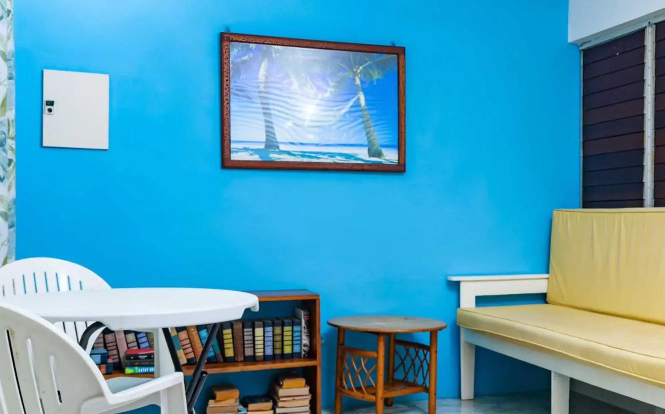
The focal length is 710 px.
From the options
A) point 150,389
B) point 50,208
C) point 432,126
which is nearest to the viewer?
point 150,389

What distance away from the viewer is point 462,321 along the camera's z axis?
13.3 ft

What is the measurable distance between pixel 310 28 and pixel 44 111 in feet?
4.80

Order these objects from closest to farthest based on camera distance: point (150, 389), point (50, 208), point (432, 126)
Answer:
point (150, 389), point (50, 208), point (432, 126)

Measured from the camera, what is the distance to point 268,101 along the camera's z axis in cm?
379

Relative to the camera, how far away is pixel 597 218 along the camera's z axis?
3.97 metres

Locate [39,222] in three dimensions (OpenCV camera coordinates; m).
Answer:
(-1.42, 0.07, 3.42)

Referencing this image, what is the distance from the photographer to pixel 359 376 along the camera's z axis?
12.0 ft

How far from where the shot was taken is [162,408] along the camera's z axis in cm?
172

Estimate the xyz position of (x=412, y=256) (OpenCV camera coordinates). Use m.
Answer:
(0.45, 0.28, 4.09)

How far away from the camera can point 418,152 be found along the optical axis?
4.10 m

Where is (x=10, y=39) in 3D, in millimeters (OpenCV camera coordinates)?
(-1421, -735, 3078)

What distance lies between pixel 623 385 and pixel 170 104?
2473mm

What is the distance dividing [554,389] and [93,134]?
2.52 metres

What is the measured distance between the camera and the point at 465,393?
13.6ft

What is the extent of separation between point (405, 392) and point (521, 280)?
1090 millimetres

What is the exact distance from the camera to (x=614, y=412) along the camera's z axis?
13.0 ft

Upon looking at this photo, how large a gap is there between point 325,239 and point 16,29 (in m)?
1.90

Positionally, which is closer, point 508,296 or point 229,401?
point 229,401

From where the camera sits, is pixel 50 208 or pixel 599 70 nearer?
pixel 50 208

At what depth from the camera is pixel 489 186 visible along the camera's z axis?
14.0 feet

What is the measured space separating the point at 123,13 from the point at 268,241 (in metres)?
1.40

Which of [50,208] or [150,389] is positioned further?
[50,208]
